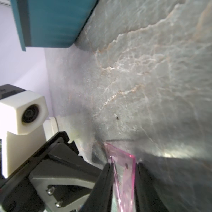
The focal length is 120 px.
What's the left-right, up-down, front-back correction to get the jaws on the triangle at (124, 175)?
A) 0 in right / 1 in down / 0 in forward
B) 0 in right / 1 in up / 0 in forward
A

